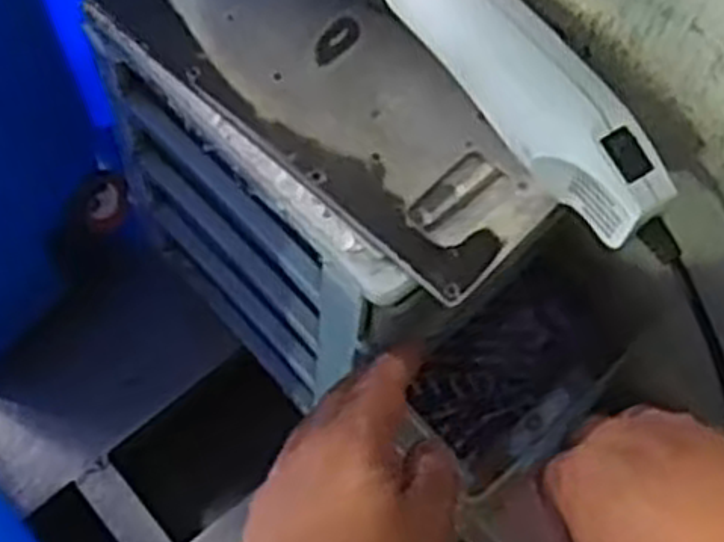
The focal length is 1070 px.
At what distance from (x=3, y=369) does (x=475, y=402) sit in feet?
1.026

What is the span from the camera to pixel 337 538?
38.5 centimetres

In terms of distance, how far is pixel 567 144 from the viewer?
1.400 feet

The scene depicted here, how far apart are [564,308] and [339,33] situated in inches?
8.50

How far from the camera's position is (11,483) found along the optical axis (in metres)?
0.671

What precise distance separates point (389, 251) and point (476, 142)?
65 millimetres

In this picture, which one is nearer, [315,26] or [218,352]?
[315,26]

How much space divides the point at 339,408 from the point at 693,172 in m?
0.193

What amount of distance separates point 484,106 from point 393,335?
0.372 feet

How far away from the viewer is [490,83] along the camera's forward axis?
442mm

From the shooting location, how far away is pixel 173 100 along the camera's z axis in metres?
0.485

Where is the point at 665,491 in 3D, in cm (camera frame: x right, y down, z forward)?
(11.0, 8.0, 39.7)

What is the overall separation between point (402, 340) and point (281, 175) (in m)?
0.094

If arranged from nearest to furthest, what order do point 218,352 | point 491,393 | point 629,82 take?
point 629,82
point 491,393
point 218,352

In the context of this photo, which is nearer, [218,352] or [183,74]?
[183,74]

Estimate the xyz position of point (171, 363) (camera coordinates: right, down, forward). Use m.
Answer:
(-0.127, 0.061, 0.719)

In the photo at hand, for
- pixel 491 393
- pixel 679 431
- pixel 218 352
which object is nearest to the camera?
pixel 679 431

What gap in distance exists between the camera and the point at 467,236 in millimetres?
450

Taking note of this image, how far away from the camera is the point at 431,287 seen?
17.31 inches

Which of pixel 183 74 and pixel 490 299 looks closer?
pixel 183 74

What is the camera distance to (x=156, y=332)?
72.4 cm

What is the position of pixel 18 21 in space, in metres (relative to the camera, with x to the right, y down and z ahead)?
(-0.161, -0.117, 0.494)

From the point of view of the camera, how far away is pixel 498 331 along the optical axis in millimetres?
614
